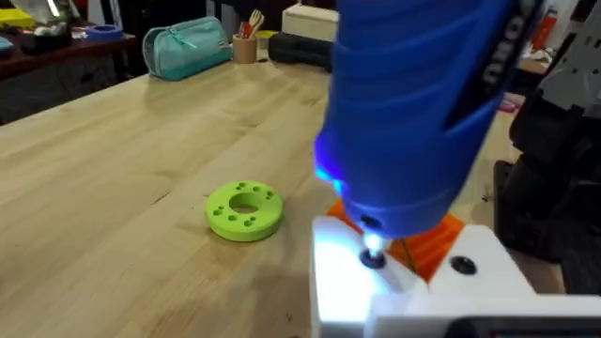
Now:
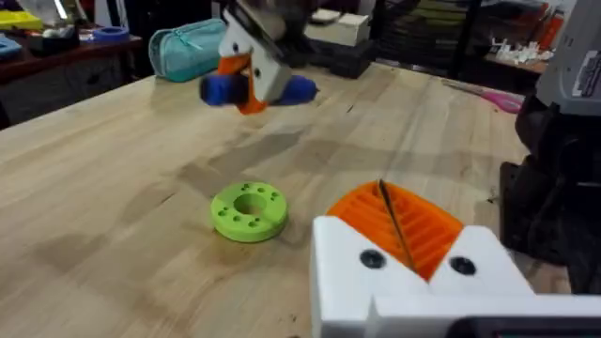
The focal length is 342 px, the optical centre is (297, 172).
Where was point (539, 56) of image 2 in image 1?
[532, 56]
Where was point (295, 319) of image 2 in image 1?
[290, 319]
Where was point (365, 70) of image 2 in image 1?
hidden
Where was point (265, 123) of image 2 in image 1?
[259, 122]
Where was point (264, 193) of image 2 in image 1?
[259, 192]
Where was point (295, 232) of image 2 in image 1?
[291, 231]
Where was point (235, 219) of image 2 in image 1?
[230, 218]
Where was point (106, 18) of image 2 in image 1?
[99, 16]
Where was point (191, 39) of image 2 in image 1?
[185, 38]
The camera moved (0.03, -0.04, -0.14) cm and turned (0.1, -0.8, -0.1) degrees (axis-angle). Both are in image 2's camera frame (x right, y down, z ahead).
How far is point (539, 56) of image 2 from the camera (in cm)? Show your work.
In image 1: (532, 56)
Lens distortion: small
Without the rotation = (532, 56) rotated by (-0.1, 0.8, 0.1) degrees = (539, 56)
Parallax in x = 539 − 539 = 0 px, too small to triangulate
Depth ≈ 168.0 cm
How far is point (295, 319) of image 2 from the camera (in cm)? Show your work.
In image 1: (290, 319)
Lens distortion: small
Without the rotation = (290, 319) rotated by (-0.1, 0.8, 0.1) degrees = (295, 320)
Parallax in y = 320 − 319 = 1 px, too small to triangulate
Depth ≈ 30.3 cm
